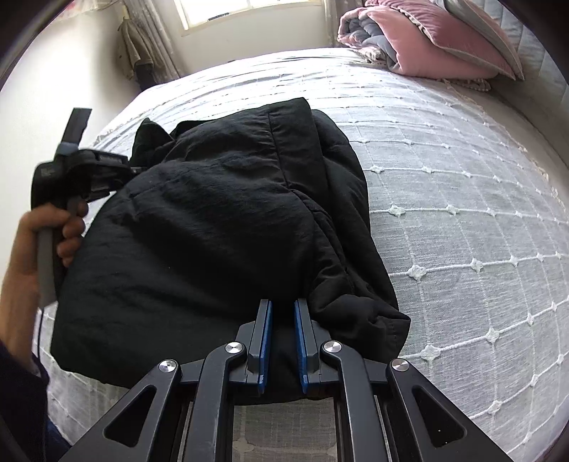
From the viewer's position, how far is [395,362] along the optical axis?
65 millimetres

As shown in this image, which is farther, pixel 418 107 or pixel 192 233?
pixel 418 107

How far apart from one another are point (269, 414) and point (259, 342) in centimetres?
10.2

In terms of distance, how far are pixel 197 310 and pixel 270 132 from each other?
14.7cm

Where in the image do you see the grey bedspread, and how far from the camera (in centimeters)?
(462,199), 20.4 centimeters

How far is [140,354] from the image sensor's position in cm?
10.3

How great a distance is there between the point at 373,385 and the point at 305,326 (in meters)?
0.039

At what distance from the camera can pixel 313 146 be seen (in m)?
0.160

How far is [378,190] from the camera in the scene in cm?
23.1

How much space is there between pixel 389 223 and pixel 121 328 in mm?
246

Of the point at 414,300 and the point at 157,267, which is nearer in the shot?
the point at 157,267

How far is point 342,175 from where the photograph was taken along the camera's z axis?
15.9 centimetres

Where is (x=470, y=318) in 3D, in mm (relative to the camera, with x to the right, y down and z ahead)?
(164, 61, 139)

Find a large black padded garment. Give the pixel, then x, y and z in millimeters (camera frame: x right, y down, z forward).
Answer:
(221, 228), at (-40, -13, 131)

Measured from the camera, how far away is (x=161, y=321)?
4.53 inches

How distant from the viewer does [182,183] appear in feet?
0.480

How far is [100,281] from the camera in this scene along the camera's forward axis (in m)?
0.118

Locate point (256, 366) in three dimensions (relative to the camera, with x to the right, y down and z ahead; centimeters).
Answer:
(-1.1, 4.2, 7.2)

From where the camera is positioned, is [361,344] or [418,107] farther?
[418,107]
